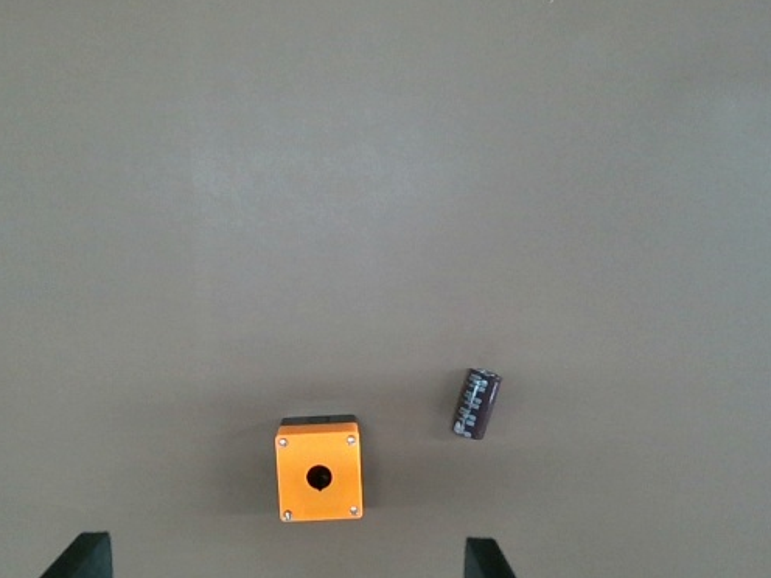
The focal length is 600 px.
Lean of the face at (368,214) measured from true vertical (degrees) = 90°
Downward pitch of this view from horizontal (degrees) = 84°
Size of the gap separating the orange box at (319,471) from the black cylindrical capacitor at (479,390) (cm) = 9cm
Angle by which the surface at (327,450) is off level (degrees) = 1°
